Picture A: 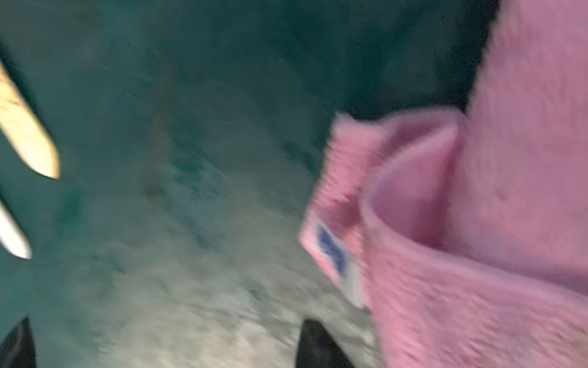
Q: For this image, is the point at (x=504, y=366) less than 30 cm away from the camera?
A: yes
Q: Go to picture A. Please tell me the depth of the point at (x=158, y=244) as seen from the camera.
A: 19.4 cm
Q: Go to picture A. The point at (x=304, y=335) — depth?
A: 10.0 cm
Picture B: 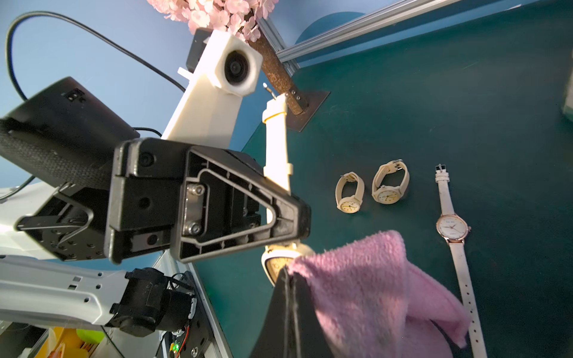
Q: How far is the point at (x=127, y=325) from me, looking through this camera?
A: 32.8 cm
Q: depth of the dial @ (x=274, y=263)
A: 10.3 cm
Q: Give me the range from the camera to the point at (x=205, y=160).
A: 12.5 cm
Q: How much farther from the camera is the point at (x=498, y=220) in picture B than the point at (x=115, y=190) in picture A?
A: 3.4 cm
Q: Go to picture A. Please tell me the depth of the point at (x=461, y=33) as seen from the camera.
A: 16.9 cm
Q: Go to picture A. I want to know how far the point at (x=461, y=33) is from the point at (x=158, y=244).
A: 12.7 cm
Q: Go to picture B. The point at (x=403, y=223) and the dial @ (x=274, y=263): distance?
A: 25.0 cm
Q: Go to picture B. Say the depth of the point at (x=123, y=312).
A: 32.4 cm
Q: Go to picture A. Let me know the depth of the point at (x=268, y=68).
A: 17.8 cm
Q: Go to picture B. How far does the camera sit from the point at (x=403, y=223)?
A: 28.2 cm
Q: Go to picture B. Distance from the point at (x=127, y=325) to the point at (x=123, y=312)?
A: 2.3 cm
